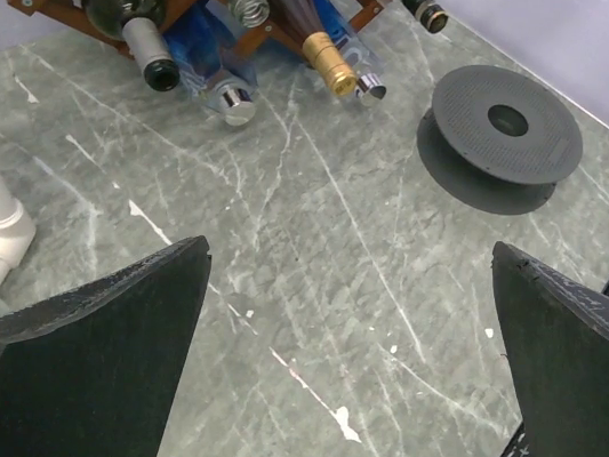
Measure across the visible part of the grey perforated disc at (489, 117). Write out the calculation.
Physical size ≈ 19.4 cm
Edges: (435, 90), (578, 161)
Apparent size = √((578 - 435)² + (161 - 90)²) = 160 px
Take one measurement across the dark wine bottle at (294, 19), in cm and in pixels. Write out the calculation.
Physical size ≈ 4.0 cm
Edges: (281, 26), (316, 9)
Apparent size = √((316 - 281)² + (26 - 9)²) = 39 px
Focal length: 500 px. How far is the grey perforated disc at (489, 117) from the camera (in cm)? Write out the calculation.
Depth = focal length · physical size / apparent size = 500 · 19.4 / 160 = 60.6 cm
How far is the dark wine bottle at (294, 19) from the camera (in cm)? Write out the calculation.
Depth = focal length · physical size / apparent size = 500 · 4.0 / 39 = 51.3 cm
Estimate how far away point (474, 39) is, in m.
0.818
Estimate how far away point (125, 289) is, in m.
0.100
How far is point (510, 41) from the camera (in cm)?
85.5
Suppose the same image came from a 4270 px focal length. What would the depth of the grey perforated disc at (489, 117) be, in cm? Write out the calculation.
Depth = focal length · physical size / apparent size = 4270 · 19.4 / 160 = 517.7 cm
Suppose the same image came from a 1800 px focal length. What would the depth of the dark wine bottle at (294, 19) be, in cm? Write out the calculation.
Depth = focal length · physical size / apparent size = 1800 · 4.0 / 39 = 184.6 cm
